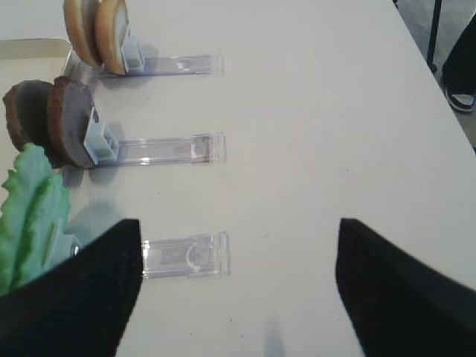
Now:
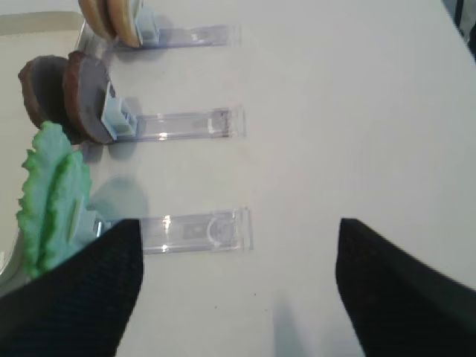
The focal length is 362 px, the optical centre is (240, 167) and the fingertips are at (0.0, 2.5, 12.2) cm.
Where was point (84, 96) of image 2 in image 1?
[67, 120]
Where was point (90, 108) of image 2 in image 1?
[73, 132]
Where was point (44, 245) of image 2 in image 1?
[19, 266]
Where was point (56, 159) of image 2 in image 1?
[36, 180]
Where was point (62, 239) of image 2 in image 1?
[38, 262]
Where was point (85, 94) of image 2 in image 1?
[68, 118]
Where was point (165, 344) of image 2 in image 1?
out of view
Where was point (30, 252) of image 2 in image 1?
[4, 273]
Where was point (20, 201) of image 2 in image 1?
out of view
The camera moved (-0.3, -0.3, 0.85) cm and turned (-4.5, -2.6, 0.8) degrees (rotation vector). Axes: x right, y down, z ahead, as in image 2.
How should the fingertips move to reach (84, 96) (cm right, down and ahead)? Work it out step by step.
In image 1: (67, 120)
Lens distortion: small
Corrected for the turn = (67, 120) rotated by (4.5, 2.6, -0.8) degrees = (84, 94)
Parallax in y = 94 - 96 = -2 px, too small to triangulate
Estimated depth ≈ 32.4 cm
Right of the camera ≈ -13.8 cm
Down from the camera ≈ -6.3 cm
From the fingertips = (right, down, depth) - fingertips = (-13.8, -6.3, 32.4) - (0.0, 2.5, 12.2) = (-13.8, -8.8, 20.2) cm
Would closing now pinch that exact spot? no
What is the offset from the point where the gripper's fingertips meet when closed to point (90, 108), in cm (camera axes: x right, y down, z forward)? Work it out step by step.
In image 1: (73, 132)
Lens distortion: small
Corrected for the turn = (73, 132) rotated by (4.5, 2.6, -0.8) degrees = (90, 106)
Parallax in y = 106 - 108 = -2 px, too small to triangulate
Estimated depth ≈ 33.4 cm
Right of the camera = (x - centre x) × depth / focal length = (90 - 240) × 33.4 / 362 = -13.8 cm
Down from the camera = (y - centre y) × depth / focal length = (108 - 167) × 33.4 / 362 = -5.4 cm
From the fingertips = (right, down, depth) - fingertips = (-13.8, -5.4, 33.4) - (0.0, 2.5, 12.2) = (-13.8, -7.9, 21.2) cm
Would closing now pinch that exact spot? no
